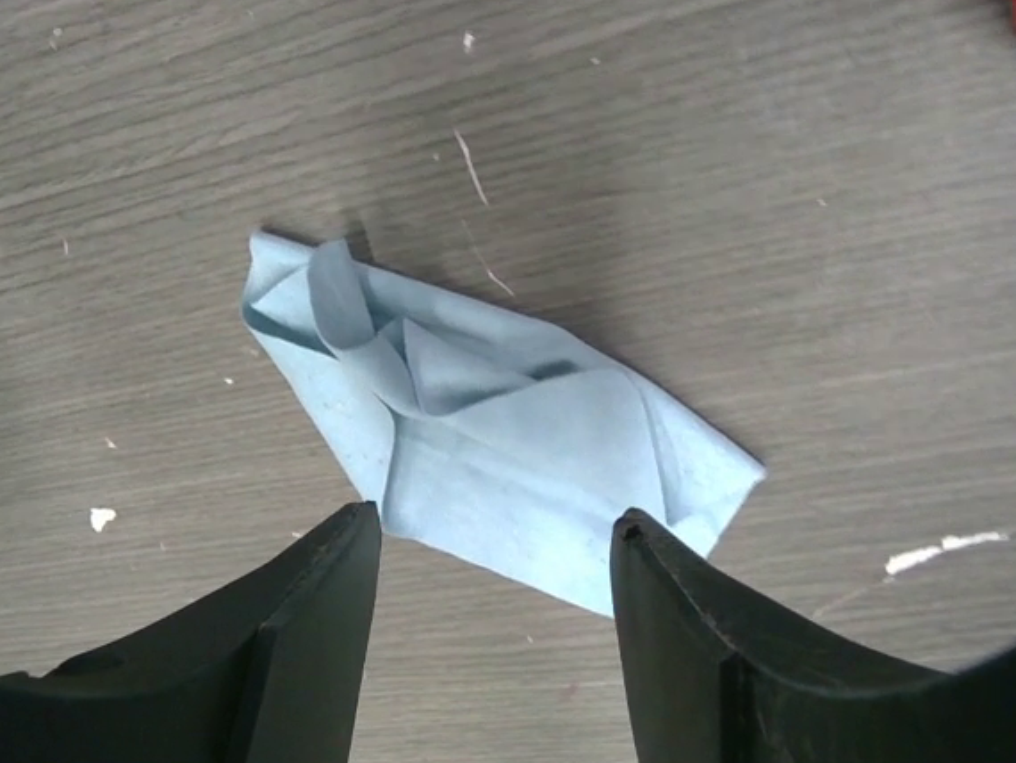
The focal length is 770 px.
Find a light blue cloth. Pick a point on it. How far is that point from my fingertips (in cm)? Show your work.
Where the fingertips would meet: pixel (488, 522), depth ~ 14.9 cm
Light blue cloth: pixel (499, 435), depth ~ 18.2 cm
Forward = object depth - fingertip depth = 18.2 - 14.9 = 3.3 cm
Right of the fingertips ~ 0.2 cm
Down from the fingertips ~ -1.6 cm
Distance = sqrt(forward**2 + right**2 + down**2) = sqrt(3.3**2 + 0.2**2 + (-1.6)**2) = 3.7 cm
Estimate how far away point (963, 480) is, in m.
0.185
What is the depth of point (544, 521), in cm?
20.5
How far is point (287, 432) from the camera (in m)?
0.206
